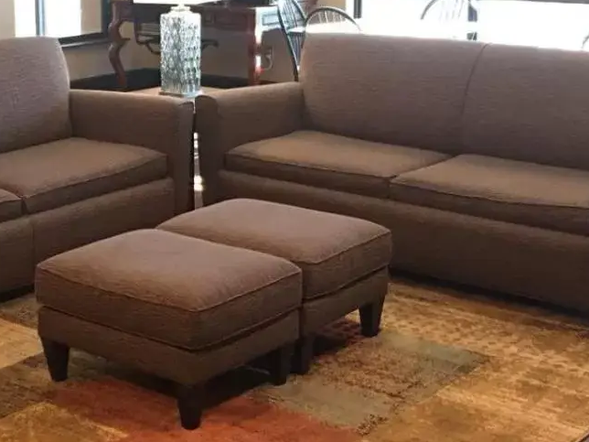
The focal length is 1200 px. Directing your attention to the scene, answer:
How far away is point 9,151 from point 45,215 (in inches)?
22.7

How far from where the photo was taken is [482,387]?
141 inches

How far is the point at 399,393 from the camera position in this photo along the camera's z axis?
11.6 feet

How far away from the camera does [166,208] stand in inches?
187

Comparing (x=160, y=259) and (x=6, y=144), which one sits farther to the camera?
(x=6, y=144)

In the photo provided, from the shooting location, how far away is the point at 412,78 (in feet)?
16.3

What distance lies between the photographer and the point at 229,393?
349cm

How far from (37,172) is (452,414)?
180 cm

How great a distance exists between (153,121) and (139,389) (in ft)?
5.01

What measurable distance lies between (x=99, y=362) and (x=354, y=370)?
779 millimetres

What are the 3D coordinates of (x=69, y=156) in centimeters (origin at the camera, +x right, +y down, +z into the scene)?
(-87, -25, 457)

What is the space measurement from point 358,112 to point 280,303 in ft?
6.04

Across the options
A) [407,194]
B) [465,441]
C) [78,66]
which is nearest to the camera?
[465,441]

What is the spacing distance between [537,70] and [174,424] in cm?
220

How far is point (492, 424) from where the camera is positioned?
3.35 meters

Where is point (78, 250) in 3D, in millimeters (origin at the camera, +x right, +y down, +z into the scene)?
(-636, 87, 3483)

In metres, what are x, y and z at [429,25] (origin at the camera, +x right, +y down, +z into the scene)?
(0.74, -1.09, 6.71)

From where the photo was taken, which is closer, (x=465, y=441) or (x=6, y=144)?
(x=465, y=441)

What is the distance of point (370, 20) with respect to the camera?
7889 mm

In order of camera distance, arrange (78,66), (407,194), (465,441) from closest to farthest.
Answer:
(465,441) < (407,194) < (78,66)

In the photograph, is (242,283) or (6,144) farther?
(6,144)

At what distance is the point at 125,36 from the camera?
878cm

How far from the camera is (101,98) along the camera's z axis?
491cm
